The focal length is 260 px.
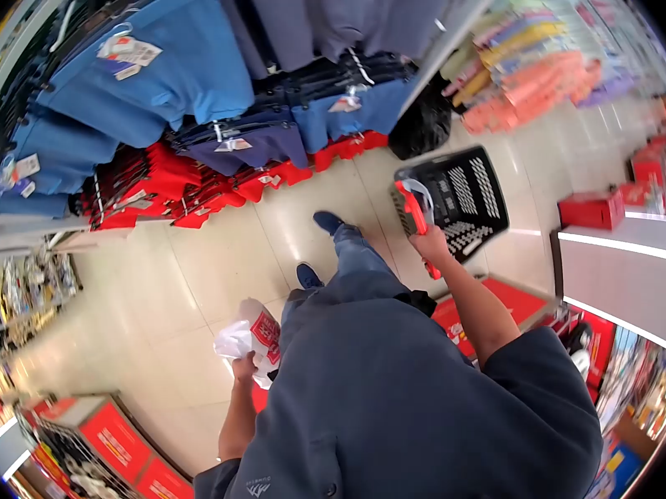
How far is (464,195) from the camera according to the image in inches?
46.13

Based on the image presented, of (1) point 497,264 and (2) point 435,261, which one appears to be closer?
(2) point 435,261

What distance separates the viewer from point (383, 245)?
4.631 feet

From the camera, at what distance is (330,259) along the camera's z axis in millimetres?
1307

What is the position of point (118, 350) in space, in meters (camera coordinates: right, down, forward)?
(-1.689, 0.812, 1.379)

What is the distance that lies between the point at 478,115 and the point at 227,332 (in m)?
1.18

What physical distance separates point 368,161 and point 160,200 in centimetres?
104.1

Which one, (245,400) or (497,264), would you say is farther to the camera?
(497,264)

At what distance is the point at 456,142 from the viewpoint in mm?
1305

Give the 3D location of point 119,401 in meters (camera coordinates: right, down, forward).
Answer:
(-1.856, 1.359, 1.336)

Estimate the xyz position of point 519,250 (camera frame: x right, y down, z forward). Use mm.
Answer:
(1421, 8, 1566)

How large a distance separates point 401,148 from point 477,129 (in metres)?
0.49

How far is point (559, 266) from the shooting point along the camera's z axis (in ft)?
4.69

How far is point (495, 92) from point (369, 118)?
0.50 meters

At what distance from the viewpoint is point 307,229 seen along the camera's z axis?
53.96 inches

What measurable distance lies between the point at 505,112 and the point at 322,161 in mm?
779

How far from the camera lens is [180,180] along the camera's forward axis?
2.049ft

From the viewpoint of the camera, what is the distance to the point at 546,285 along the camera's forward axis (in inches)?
60.37

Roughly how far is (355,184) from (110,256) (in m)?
1.76

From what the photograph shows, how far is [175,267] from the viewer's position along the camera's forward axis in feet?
4.55
